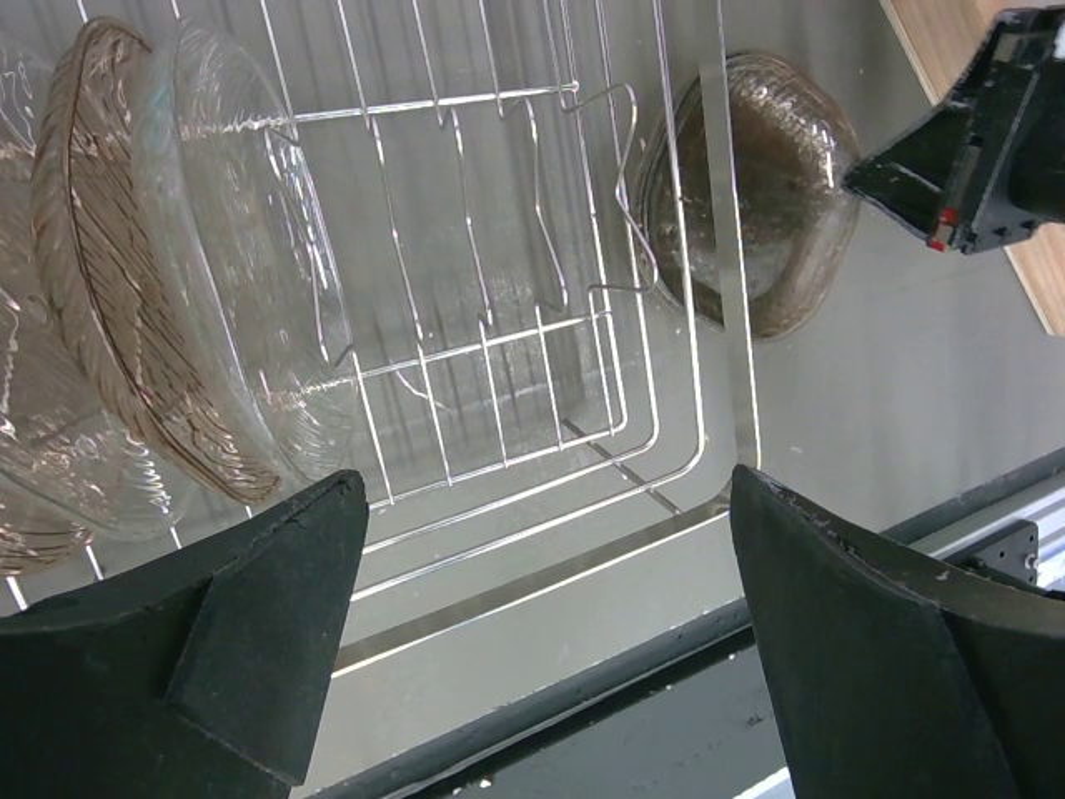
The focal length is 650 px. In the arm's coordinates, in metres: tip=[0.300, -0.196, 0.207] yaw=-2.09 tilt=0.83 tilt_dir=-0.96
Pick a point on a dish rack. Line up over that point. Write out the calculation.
Dish rack: at (534, 398)
Spot straight below the gripper: (386, 389)
Error right in the picture ≈ 0.080 m
Error up in the picture ≈ -0.009 m
Picture right, in the arm's axes = (cos(yaw), sin(yaw)) = (cos(-2.09), sin(-2.09)) = (-0.496, -0.868)
Picture up, in the arm's axes = (-sin(yaw), cos(yaw)) = (0.868, -0.496)
Move = error right × picture right + error up × picture up = 0.080 × (-0.496, -0.868) + (-0.009) × (0.868, -0.496) = (-0.047, -0.065) m
Target = tip + move = (0.300, -0.196) + (-0.047, -0.065) = (0.253, -0.261) m
Distance to move = √((-0.047)² + (-0.065)²) = 0.080 m
Lined up already (within 0.02 m)? 0.080 ≥ 0.02, so no
